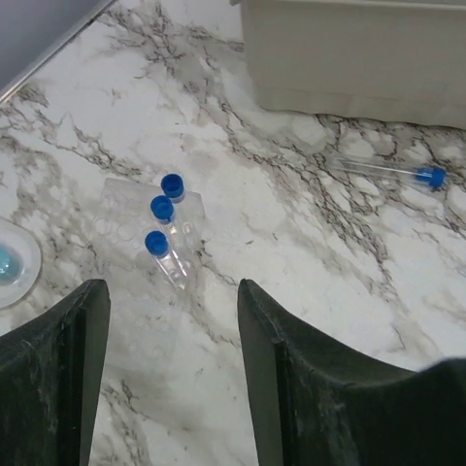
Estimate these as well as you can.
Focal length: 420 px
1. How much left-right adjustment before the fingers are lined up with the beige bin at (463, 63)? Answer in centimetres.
right by 17.2 centimetres
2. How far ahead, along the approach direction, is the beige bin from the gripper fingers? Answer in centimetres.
15.9 centimetres
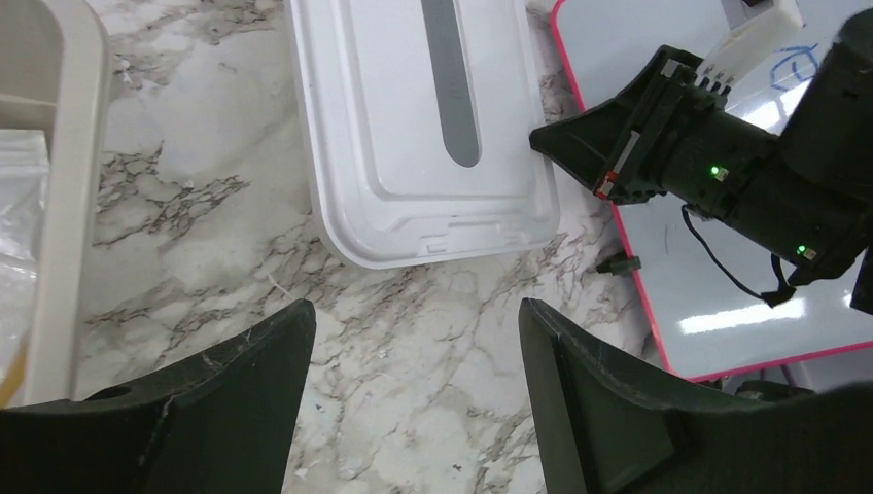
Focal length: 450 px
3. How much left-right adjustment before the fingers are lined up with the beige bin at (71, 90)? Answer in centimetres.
left by 11.4 centimetres
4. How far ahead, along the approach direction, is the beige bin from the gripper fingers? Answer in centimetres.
5.4 centimetres
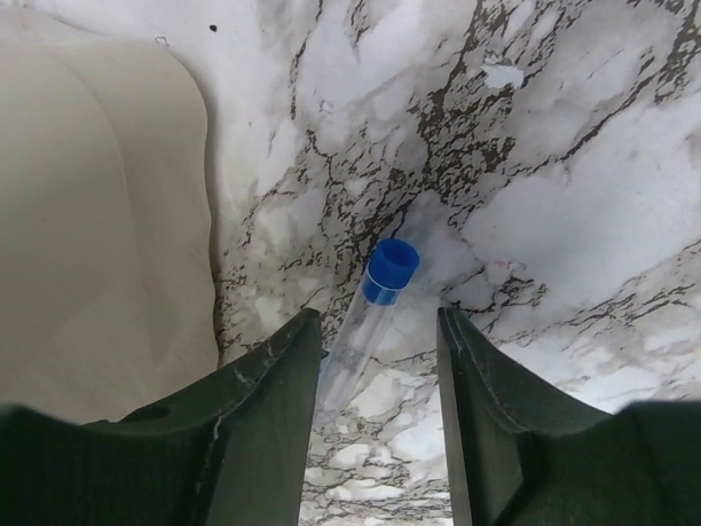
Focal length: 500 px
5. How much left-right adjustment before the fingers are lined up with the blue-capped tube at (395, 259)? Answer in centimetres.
right by 0.5 centimetres
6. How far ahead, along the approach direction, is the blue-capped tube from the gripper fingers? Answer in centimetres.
0.6 centimetres
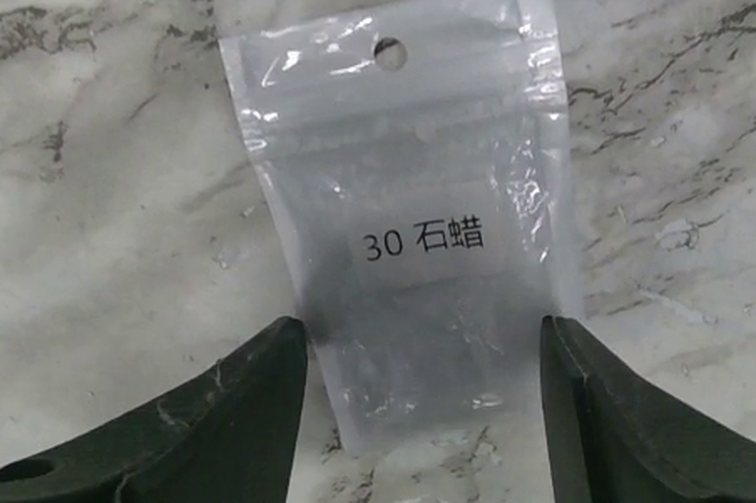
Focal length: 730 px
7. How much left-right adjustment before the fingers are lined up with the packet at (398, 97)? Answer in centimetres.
left by 0.4 centimetres
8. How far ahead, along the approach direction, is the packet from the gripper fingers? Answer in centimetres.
2.3 centimetres
